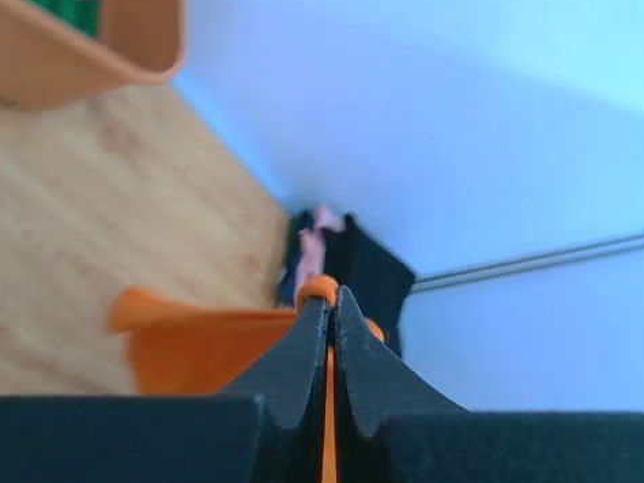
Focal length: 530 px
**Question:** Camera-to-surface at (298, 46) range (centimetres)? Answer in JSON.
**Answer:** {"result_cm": 73.4}

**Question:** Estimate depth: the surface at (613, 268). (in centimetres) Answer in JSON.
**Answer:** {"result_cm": 100.0}

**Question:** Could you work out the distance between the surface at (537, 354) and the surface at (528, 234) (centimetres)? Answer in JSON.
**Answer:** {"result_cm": 22.9}

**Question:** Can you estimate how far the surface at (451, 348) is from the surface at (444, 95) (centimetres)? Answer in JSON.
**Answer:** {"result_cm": 53.4}

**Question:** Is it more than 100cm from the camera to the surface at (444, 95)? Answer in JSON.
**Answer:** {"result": false}

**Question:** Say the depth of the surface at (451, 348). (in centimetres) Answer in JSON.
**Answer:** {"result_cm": 107.7}

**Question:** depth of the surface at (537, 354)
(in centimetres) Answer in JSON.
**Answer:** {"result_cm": 98.4}

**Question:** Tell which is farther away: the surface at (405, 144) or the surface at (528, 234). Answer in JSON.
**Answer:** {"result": "surface at (528, 234)"}

